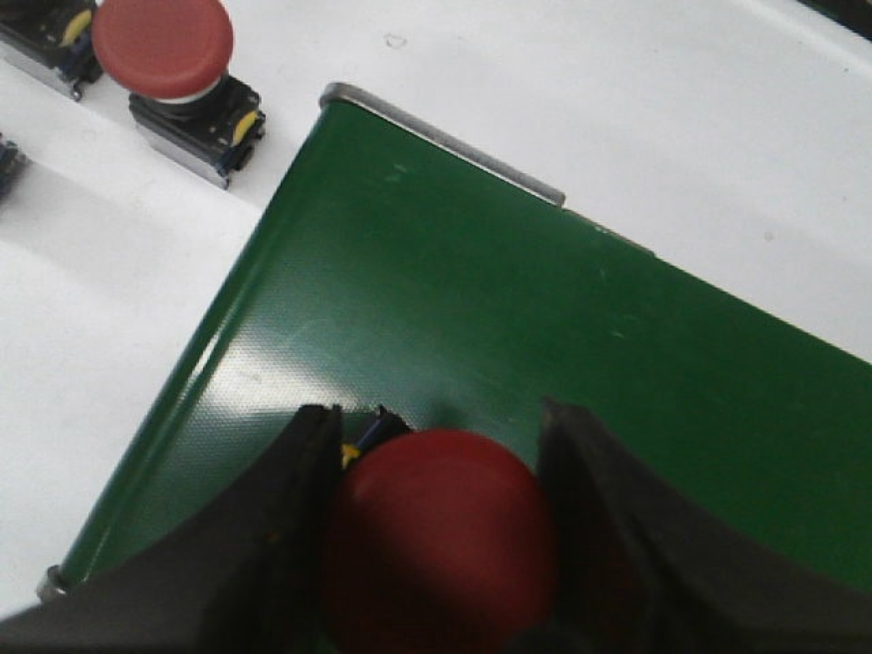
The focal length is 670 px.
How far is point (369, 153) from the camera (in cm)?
19.8
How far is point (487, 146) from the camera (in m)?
0.282
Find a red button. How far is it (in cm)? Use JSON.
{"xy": [165, 48], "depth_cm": 19.1}
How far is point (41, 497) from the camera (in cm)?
23.1
